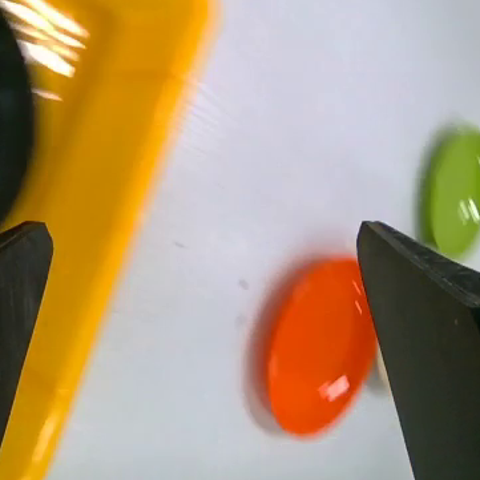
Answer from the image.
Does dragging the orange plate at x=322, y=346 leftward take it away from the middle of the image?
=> no
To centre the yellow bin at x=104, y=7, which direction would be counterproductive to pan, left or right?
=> right
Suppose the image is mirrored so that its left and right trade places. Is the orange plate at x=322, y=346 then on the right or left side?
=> left
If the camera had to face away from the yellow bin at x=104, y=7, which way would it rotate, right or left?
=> right
